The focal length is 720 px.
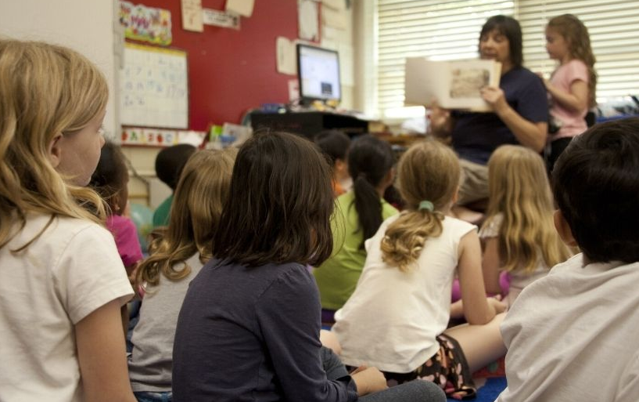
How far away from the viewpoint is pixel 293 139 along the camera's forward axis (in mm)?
1215

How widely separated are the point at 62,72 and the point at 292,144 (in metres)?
0.41

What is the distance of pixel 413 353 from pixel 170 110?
2.60 metres

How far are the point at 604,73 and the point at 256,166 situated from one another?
12.6ft

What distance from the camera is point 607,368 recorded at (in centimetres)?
81

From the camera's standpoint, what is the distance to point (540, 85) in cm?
310

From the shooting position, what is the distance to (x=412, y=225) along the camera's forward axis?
1.87 metres

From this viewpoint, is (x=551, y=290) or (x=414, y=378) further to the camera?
(x=414, y=378)

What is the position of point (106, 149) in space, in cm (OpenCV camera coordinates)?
(-54, -13, 183)

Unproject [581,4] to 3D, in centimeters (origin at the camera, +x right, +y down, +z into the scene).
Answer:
(164, -123, 450)

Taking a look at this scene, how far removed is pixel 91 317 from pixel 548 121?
265 cm

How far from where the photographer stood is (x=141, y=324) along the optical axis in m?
1.50

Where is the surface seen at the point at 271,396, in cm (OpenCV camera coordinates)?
(-8, 31, 115)

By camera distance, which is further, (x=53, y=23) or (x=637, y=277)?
(x=53, y=23)

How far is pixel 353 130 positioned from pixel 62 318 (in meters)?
3.36

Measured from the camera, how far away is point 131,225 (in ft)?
5.98

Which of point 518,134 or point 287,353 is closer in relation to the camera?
point 287,353

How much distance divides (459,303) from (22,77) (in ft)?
5.46

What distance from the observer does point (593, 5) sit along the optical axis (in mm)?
4461

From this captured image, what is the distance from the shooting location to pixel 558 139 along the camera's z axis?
3191mm

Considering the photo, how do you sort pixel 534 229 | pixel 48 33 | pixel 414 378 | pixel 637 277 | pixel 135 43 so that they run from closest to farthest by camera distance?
1. pixel 637 277
2. pixel 414 378
3. pixel 534 229
4. pixel 48 33
5. pixel 135 43

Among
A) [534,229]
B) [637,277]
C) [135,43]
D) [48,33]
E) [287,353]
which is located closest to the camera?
[637,277]

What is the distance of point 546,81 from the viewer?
3334 millimetres
